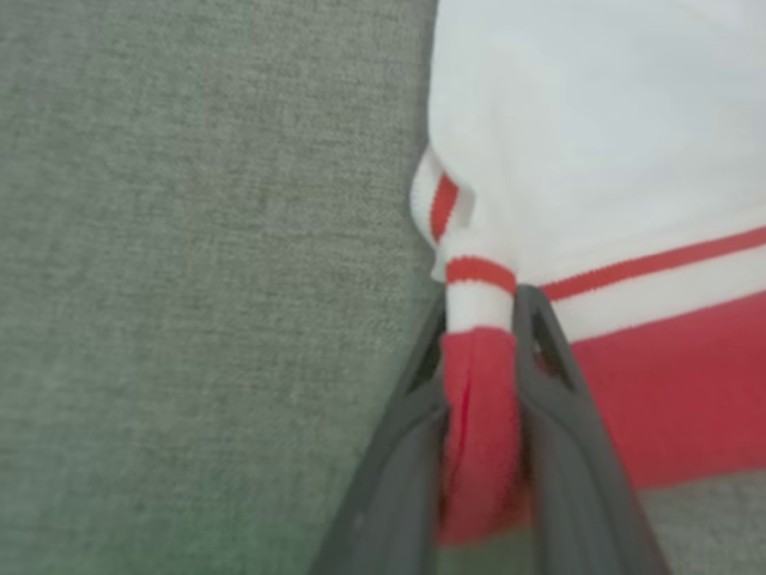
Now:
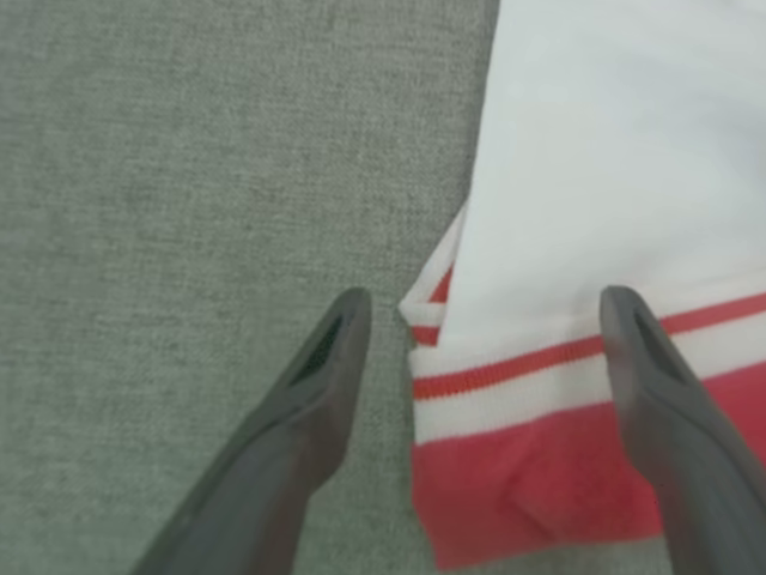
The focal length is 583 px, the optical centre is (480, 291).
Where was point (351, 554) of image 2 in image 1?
out of view
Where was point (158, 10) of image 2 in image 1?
[37, 183]
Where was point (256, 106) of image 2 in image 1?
[158, 323]
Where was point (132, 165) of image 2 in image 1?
out of view
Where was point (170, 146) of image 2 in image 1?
[39, 386]
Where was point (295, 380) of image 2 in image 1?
on the gripper
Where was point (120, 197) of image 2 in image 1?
out of view
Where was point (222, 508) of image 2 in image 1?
on the gripper
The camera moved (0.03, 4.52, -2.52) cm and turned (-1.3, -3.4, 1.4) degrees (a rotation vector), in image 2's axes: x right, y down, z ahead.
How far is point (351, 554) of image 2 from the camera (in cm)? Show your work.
In image 1: out of view, so can't triangulate
Depth by eye ≈ 10.4 cm
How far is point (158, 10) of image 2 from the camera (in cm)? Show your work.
In image 1: (37, 183)
Lens distortion: too large to triangulate
Depth by eye ≈ 13.2 cm
